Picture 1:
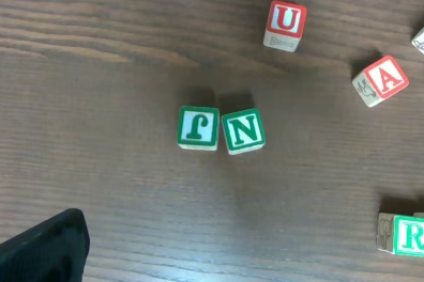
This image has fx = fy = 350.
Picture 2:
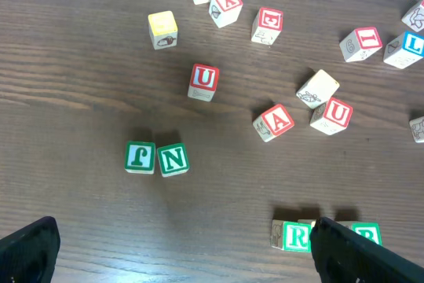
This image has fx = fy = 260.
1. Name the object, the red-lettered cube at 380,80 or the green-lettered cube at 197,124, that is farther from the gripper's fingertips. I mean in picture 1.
The red-lettered cube.
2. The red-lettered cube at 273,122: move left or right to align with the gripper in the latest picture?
Left.
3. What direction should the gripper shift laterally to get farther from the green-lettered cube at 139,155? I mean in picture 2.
Right.
